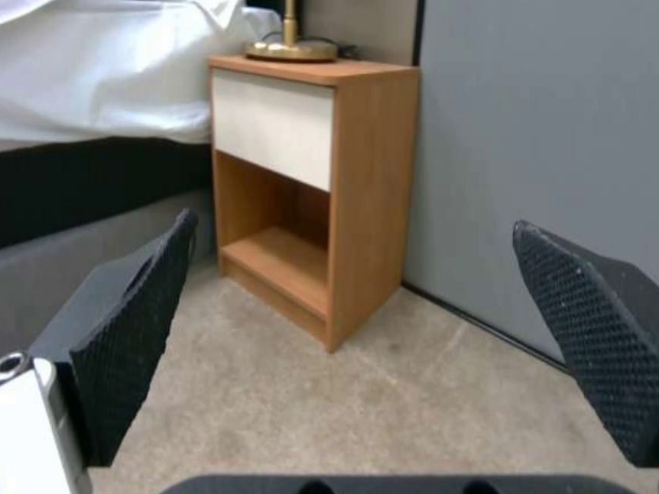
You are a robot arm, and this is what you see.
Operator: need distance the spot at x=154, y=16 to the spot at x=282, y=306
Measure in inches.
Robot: Approx. 20.9in.
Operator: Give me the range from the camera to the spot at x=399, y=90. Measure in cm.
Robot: Approx. 76.4cm.
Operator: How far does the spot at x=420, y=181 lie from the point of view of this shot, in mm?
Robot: Approx. 896mm.
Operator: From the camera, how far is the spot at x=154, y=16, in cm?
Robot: Approx. 74.0cm.
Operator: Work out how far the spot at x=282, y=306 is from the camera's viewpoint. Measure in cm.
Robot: Approx. 86.5cm.
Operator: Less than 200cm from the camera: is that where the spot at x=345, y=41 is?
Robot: Yes.
